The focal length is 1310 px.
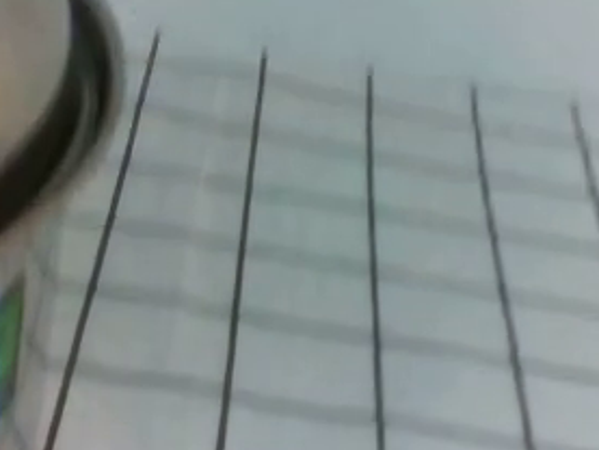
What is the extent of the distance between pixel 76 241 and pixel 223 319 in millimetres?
67

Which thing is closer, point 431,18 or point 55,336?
point 55,336

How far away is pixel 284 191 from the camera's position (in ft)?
1.801

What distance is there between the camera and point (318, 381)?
45.1cm

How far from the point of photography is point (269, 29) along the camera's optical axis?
24.76 inches

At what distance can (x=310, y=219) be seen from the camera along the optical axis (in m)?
0.536

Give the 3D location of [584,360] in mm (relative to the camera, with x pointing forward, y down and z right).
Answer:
(496, 51, 108)

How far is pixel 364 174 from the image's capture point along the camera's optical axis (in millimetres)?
575

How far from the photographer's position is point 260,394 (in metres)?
0.438

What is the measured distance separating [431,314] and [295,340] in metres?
0.061

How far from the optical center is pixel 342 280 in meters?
0.505

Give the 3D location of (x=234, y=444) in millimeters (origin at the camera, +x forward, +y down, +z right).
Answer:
(416, 70, -21)

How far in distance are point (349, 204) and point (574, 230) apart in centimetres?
10.2

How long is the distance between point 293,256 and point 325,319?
1.55 inches

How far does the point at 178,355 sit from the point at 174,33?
0.745ft

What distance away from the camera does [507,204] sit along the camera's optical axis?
1.903ft

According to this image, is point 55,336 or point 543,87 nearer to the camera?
point 55,336

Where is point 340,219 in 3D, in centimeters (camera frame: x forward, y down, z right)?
(54.1, -0.2, 1.7)

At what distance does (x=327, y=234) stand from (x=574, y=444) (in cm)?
13.5

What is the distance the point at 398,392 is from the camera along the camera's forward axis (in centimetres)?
45.5
